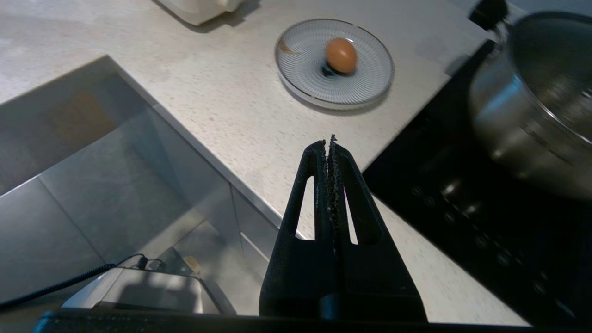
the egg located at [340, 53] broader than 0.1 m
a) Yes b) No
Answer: b)
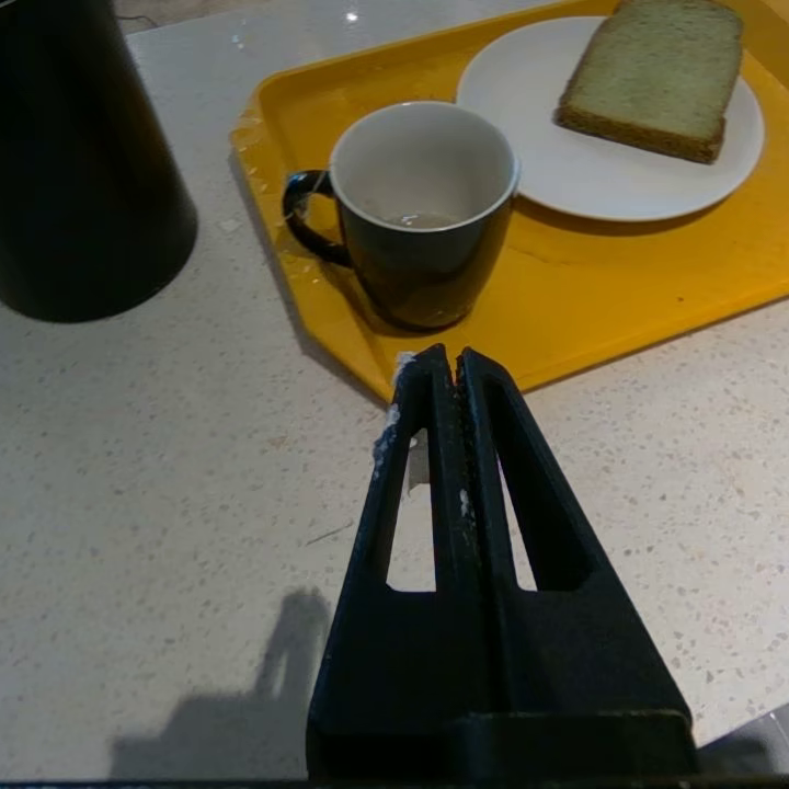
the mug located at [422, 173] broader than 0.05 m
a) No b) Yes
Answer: b)
